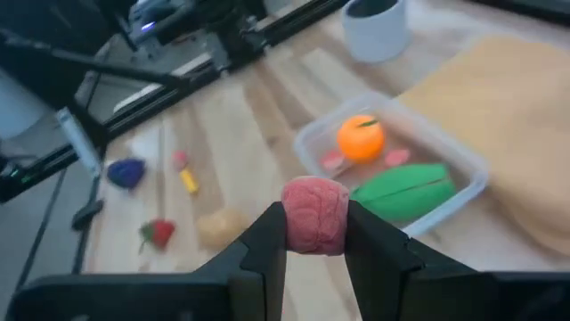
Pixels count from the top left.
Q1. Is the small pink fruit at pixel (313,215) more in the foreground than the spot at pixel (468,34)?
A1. Yes.

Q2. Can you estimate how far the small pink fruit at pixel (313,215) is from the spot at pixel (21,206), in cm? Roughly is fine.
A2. Roughly 335 cm.

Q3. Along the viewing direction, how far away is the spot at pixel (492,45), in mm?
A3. Roughly 352 mm.

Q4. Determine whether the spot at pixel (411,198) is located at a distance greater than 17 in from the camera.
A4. No.

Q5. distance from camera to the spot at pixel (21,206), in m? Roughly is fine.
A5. Roughly 2.50 m.

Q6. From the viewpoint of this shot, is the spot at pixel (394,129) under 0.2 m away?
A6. No.

